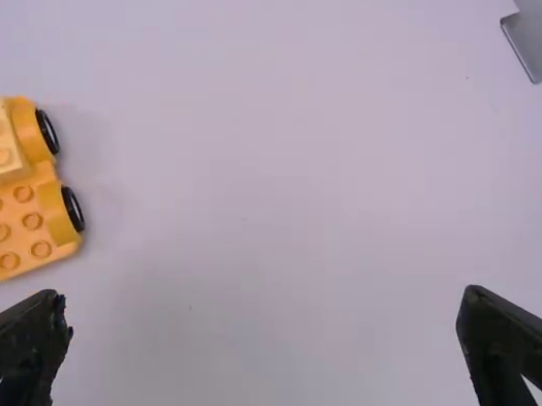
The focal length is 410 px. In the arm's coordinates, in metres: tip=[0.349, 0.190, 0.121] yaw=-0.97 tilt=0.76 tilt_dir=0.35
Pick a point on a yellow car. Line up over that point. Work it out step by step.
Yellow car: at (16, 220)
Going straight down, the gripper lands at: (202, 292)
Error right in the image ~ -0.100 m
Error up in the image ~ 0.037 m
Image right, in the arm's axes = (cos(yaw), sin(yaw)) = (cos(-0.97), sin(-0.97)) = (0.565, -0.825)
Image up, in the arm's axes = (-sin(yaw), cos(yaw)) = (0.825, 0.565)
Move = error right * image right + error up * image up = -0.100 * (0.565, -0.825) + 0.037 * (0.825, 0.565) = (-0.026, 0.103) m
New position = tip + move = (0.349, 0.190) + (-0.026, 0.103) = (0.323, 0.293) m
Distance to move = sqrt((-0.026)**2 + 0.103**2) = 0.106 m
Lined up before moving (within 0.02 m)? 0.106 >= 0.02, so no
